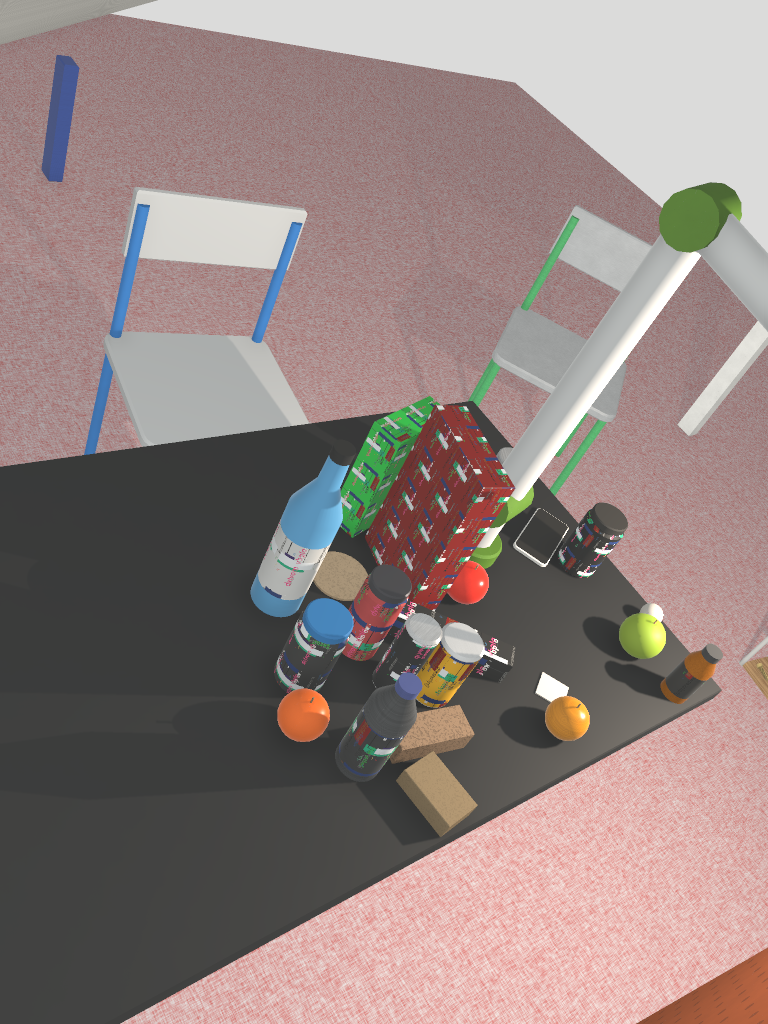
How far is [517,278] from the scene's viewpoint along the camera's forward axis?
14.500 feet

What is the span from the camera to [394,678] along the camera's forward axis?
1248 millimetres

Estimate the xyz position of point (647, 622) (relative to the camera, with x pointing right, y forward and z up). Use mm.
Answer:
(432, 1494, -181)

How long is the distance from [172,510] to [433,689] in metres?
0.47

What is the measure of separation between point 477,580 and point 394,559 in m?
0.14

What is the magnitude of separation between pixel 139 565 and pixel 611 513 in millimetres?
790

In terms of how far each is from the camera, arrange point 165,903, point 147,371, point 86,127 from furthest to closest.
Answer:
point 86,127
point 147,371
point 165,903

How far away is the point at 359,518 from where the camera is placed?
144.7 centimetres

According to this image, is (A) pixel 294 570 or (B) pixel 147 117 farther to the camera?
(B) pixel 147 117

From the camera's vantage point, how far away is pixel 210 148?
163.83 inches

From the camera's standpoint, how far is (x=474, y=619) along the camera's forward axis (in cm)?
145.0

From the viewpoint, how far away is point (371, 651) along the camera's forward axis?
4.227 ft

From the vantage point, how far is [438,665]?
123.8cm

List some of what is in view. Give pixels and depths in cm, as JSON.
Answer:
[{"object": "tile", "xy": [550, 688], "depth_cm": 140.4}, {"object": "bottle", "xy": [303, 537], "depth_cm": 119.4}]

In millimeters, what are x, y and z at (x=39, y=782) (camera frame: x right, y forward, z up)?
(-384, 1016, -301)

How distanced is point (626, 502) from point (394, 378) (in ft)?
3.24

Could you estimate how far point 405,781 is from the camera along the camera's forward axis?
1175mm

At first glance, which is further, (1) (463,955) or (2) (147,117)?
(2) (147,117)
